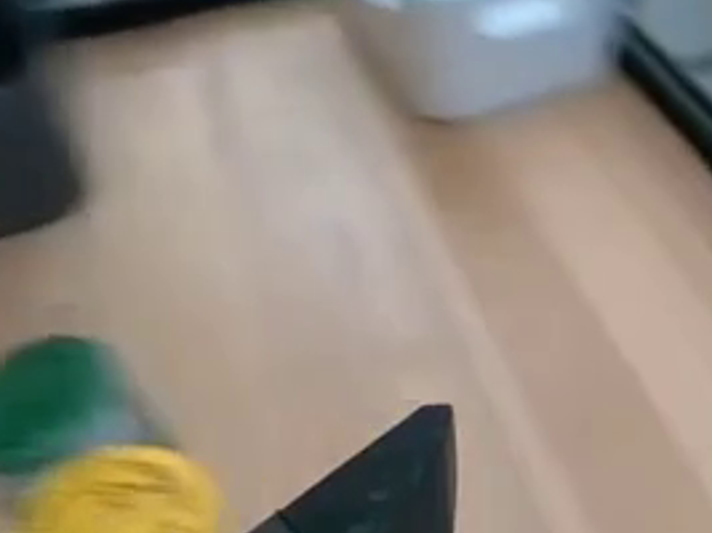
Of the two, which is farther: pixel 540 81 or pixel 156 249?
pixel 540 81

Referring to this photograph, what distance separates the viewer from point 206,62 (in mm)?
577

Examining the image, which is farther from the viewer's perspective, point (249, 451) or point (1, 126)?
point (1, 126)

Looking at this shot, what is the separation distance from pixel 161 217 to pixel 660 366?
0.262m

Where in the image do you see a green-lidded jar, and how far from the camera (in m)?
(38, 403), 0.246 m

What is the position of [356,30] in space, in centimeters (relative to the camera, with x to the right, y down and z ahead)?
(0.3, -15.2, 58.0)

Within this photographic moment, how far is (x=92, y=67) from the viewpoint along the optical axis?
0.592 m

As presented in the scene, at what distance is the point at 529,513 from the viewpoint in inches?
12.27

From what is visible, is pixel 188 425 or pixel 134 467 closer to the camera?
pixel 134 467

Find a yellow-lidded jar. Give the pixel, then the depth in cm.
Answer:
[113, 526], 21.3 cm

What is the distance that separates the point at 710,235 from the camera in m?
0.400

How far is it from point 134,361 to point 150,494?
0.185 m

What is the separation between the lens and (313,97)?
533 millimetres

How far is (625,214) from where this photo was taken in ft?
1.378

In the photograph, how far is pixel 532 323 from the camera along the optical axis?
37.7 centimetres

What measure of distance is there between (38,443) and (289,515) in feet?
0.580

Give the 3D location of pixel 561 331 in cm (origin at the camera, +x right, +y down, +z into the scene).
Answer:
(9.0, 2.9, 37.2)

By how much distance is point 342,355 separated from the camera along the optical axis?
38.2cm

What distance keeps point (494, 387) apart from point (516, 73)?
0.659ft
